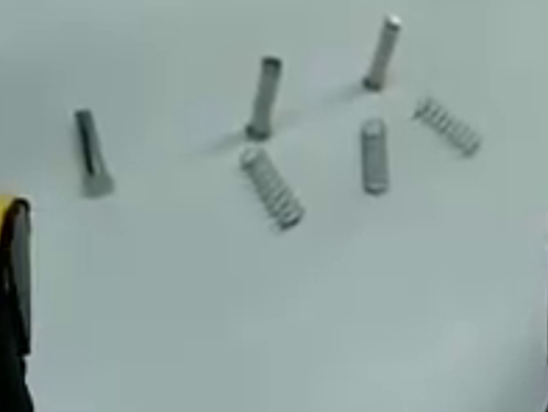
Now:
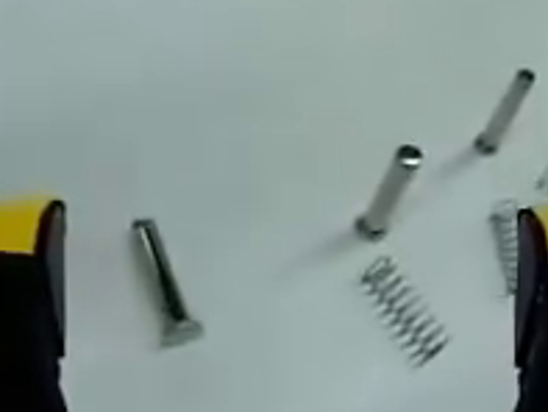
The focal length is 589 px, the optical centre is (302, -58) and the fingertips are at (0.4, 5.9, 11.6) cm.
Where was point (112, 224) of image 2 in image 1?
[62, 118]
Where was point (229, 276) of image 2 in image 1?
[146, 158]
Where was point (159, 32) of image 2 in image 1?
out of view
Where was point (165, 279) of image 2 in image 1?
[87, 143]
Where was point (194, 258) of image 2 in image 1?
[118, 142]
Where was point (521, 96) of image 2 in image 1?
[392, 43]
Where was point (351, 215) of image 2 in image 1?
[244, 124]
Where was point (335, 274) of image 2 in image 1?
[225, 163]
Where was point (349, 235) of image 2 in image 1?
[240, 136]
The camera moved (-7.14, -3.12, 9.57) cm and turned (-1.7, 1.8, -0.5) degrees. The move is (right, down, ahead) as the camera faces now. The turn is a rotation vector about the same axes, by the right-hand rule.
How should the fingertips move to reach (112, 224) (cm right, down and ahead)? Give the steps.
Match in image 1: (62, 118)
Lens distortion: too large to triangulate
Depth: about 23.7 cm
Right of the camera: about -8.6 cm
Down from the camera: about 12.8 cm
Offset = (right, down, depth) - fingertips = (-8.6, 12.8, 23.7) - (0.4, 5.9, 11.6) = (-9.0, 6.9, 12.1) cm
Would closing now pinch that exact spot? no
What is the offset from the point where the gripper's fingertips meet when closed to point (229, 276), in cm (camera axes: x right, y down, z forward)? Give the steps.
Match in image 1: (146, 158)
Lens distortion: too large to triangulate
Depth: about 22.7 cm
Right of the camera: about -3.2 cm
Down from the camera: about 14.6 cm
Offset = (right, down, depth) - fingertips = (-3.2, 14.6, 22.7) - (0.4, 5.9, 11.6) = (-3.6, 8.7, 11.1) cm
Would closing now pinch that exact spot? no
